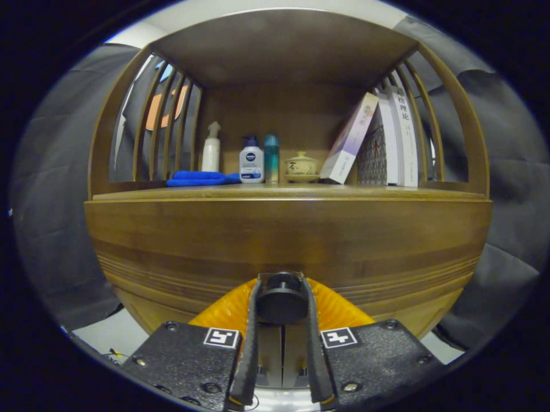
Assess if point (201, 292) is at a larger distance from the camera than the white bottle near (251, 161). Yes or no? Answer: no
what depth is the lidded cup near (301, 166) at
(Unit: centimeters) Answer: about 40 centimeters
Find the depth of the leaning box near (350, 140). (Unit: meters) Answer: about 0.30 meters
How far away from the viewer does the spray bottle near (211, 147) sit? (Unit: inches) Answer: about 17 inches
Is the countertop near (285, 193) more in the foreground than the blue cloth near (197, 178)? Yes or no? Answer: yes
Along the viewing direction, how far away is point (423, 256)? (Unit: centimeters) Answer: about 13 centimeters
